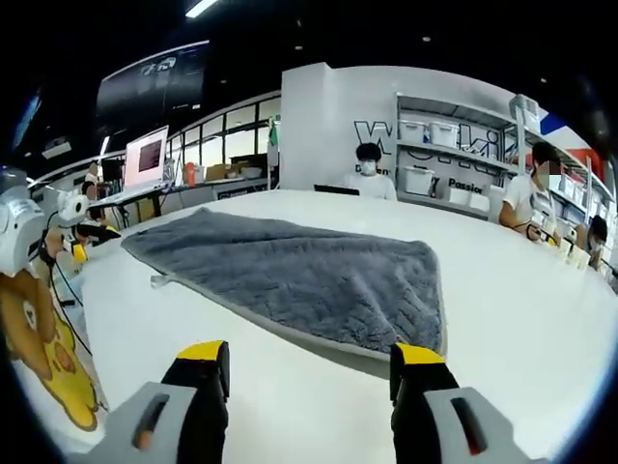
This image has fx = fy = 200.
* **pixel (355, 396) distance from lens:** 11.9 centimetres.
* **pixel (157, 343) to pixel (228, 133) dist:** 489.0 centimetres.
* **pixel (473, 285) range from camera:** 24.6 centimetres.
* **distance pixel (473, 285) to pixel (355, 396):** 26.5 centimetres.
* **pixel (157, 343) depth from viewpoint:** 14.7 centimetres.
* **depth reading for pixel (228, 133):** 384.6 centimetres.
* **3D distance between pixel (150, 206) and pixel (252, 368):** 225.3 centimetres.
